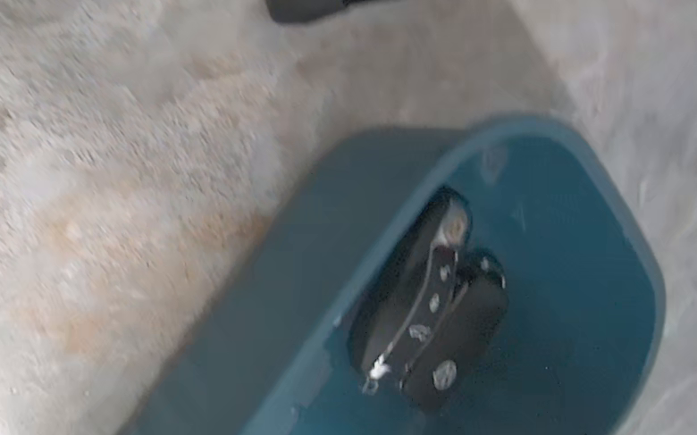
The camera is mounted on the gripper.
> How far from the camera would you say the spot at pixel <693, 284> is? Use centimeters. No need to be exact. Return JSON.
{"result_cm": 43}
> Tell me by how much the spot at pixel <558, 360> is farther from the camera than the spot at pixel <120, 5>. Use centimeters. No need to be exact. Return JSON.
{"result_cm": 13}
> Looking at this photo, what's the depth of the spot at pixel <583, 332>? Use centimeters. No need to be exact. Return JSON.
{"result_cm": 30}
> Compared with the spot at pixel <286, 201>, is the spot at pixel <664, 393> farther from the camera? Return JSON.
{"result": true}
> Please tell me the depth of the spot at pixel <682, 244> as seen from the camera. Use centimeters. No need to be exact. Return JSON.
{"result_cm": 41}
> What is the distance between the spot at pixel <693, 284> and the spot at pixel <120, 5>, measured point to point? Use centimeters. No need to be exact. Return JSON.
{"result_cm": 37}
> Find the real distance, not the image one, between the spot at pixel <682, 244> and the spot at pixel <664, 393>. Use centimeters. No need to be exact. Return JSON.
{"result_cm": 10}
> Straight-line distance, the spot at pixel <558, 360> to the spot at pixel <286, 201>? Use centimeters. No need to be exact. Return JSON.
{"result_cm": 14}
